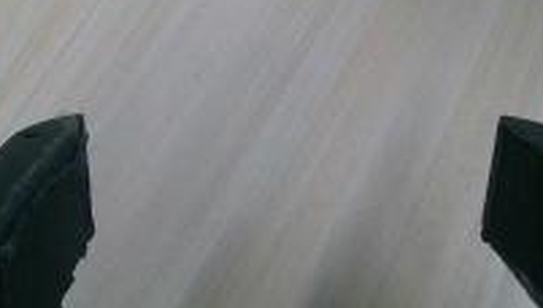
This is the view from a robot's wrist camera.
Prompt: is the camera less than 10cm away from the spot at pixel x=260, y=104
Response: No

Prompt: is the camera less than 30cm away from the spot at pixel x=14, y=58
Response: Yes

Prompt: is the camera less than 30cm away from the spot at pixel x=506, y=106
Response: Yes

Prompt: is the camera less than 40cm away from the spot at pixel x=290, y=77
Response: Yes

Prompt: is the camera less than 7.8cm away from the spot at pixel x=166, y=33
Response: No

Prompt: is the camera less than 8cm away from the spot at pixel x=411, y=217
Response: No

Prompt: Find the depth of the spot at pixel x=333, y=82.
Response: Approx. 15.5cm

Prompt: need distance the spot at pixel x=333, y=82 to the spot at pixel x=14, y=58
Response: Approx. 8.9cm

